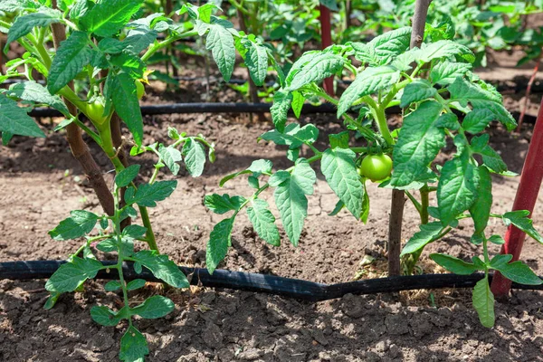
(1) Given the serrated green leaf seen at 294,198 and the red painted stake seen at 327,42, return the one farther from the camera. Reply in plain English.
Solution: That would be the red painted stake.
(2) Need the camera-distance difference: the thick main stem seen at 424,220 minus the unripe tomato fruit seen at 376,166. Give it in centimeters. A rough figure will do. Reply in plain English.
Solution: About 18 cm further away.
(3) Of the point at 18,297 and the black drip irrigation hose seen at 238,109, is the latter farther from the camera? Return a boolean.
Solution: True
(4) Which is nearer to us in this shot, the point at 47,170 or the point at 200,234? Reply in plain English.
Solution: The point at 200,234 is closest.
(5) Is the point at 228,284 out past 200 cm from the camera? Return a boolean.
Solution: False
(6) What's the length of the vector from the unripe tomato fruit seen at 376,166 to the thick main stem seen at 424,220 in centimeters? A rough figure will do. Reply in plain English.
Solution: Estimated: 22 cm.
